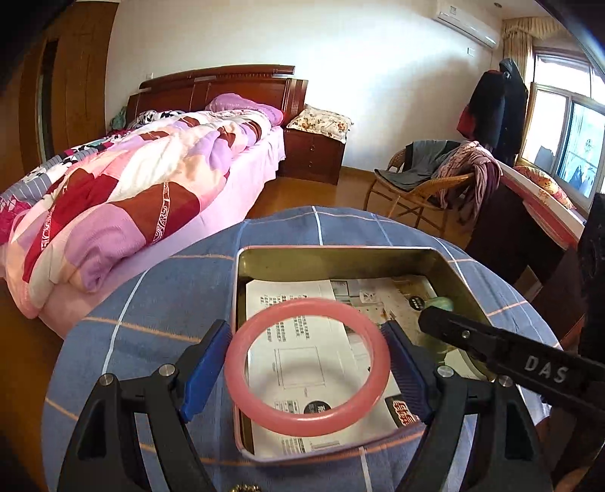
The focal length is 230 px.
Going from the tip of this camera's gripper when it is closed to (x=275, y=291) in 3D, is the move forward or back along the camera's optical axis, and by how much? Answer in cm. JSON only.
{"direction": "forward", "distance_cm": 7.1}

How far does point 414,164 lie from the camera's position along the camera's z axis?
1226 millimetres

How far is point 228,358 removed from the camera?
0.100m

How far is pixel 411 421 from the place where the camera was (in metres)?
0.120

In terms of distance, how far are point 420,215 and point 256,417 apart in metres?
1.568

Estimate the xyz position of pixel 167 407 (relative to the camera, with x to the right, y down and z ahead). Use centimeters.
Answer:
(-4.2, 4.5, 5.1)

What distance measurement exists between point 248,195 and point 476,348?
1155 mm

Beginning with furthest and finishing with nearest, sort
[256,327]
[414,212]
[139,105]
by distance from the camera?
[139,105]
[414,212]
[256,327]

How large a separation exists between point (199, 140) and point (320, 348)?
78.2 cm

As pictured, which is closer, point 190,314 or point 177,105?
point 190,314

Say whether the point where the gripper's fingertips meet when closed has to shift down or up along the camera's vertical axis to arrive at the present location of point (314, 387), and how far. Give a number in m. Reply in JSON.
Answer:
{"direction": "down", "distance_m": 0.052}

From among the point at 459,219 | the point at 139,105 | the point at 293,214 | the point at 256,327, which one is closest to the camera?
the point at 256,327

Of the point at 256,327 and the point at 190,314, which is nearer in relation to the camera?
the point at 256,327

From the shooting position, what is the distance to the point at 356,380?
0.148 metres

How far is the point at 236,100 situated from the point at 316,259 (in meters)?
1.966

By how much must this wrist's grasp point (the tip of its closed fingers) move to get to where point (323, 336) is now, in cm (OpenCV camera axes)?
(1.4, 2.5, 4.6)

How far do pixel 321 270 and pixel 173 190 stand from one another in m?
0.449

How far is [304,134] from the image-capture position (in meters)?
1.740

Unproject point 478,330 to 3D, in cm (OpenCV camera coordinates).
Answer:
(8.9, 3.6, 9.2)

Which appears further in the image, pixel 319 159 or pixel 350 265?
pixel 319 159

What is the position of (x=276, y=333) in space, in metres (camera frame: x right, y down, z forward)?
(-0.022, 0.056, 0.172)

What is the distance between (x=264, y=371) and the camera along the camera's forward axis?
145mm

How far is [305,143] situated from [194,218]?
1516mm

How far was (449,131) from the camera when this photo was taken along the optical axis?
71.76 inches

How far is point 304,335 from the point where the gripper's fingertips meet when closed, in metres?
0.050

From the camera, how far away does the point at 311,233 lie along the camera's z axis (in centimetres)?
26.3

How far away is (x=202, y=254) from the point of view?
21.7 cm
